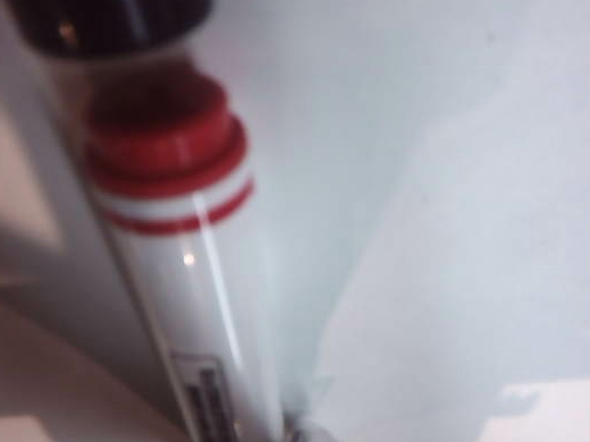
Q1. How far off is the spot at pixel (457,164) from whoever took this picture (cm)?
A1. 6.5 cm

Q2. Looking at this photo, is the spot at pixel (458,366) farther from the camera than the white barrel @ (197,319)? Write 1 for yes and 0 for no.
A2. 1

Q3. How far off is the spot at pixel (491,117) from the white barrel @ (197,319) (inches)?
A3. 1.7 in

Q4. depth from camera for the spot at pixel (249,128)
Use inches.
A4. 2.4 in

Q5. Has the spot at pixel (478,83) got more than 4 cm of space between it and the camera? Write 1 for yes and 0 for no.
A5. 1

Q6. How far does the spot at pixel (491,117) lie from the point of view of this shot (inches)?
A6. 2.4 in

